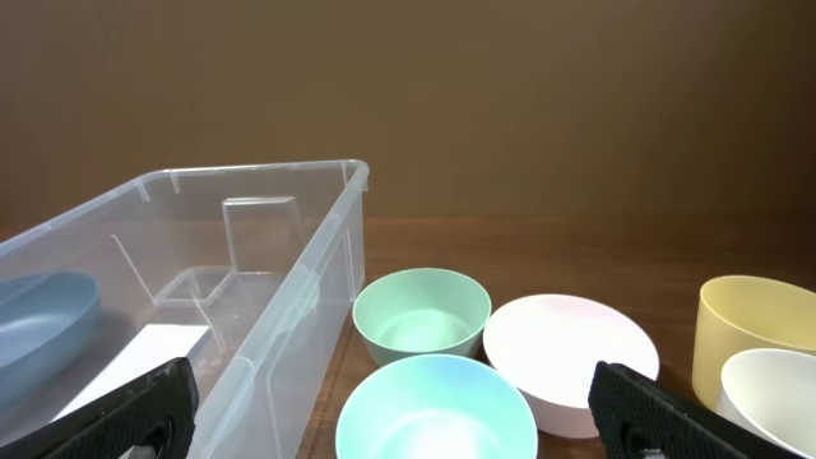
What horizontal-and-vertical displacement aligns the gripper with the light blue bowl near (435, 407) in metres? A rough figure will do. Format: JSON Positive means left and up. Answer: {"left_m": -0.02, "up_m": -0.18}
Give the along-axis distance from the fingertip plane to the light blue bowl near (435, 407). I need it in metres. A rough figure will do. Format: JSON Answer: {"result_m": 0.15}
